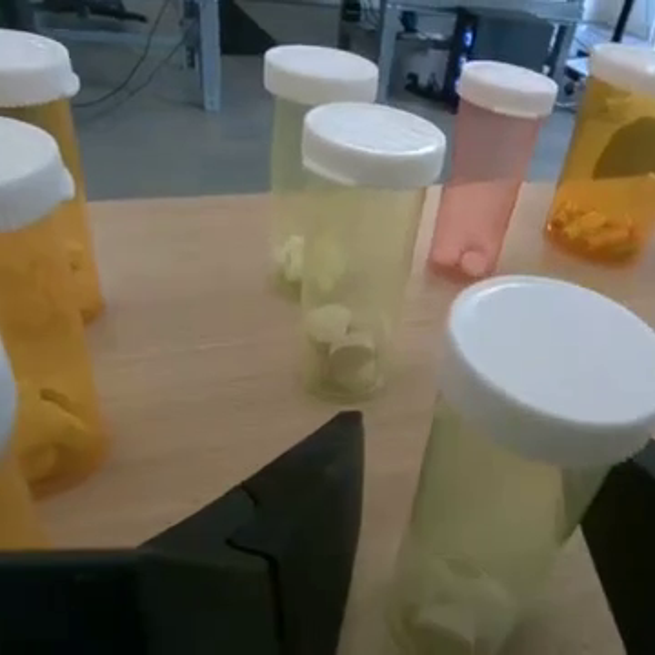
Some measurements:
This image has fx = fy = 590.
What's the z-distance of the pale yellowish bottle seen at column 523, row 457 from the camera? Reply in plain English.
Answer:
Estimated at 6.1 centimeters.
